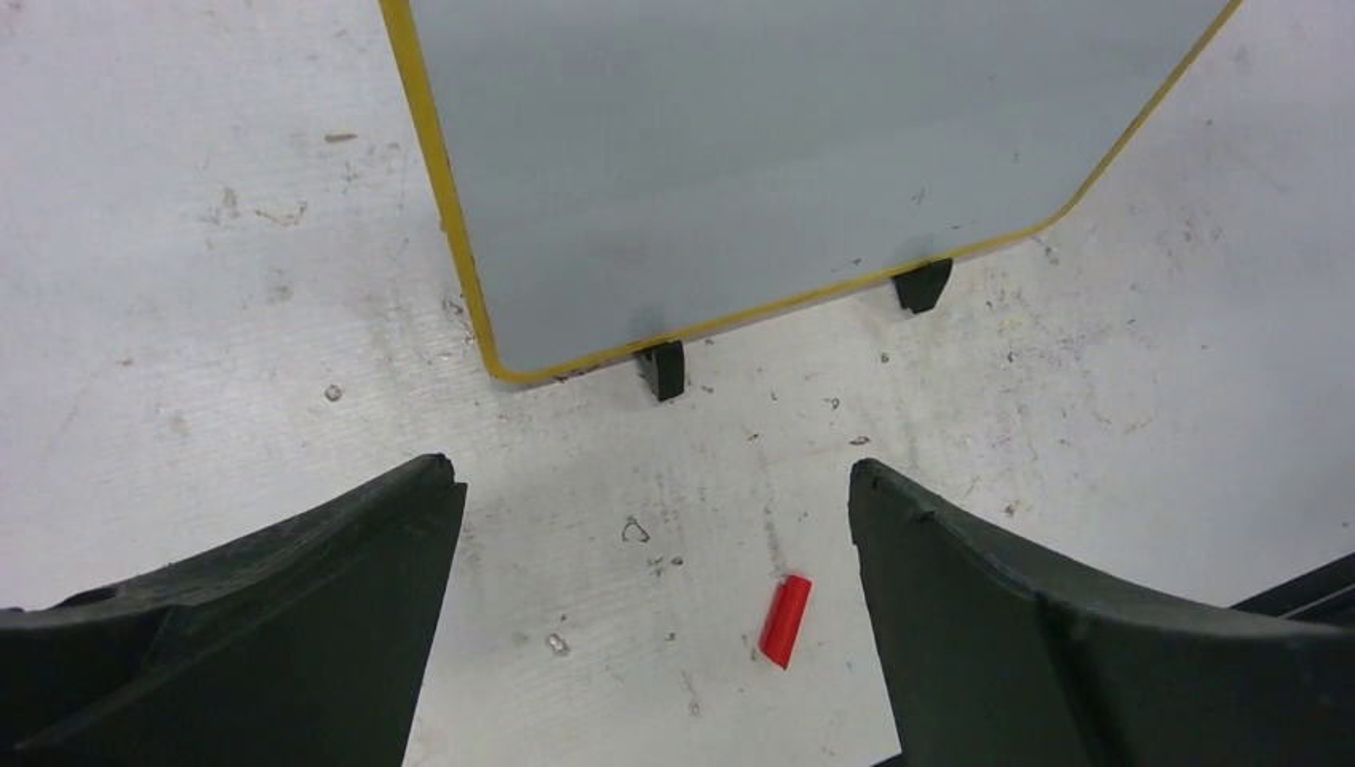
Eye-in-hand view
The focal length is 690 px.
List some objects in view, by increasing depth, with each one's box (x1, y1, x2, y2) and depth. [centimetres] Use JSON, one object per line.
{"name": "black plastic clip", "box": [636, 340, 685, 403], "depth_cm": 29.8}
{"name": "red cylindrical stick", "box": [759, 574, 812, 670], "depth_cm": 32.3}
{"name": "black plastic clip", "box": [892, 259, 952, 315], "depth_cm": 33.9}

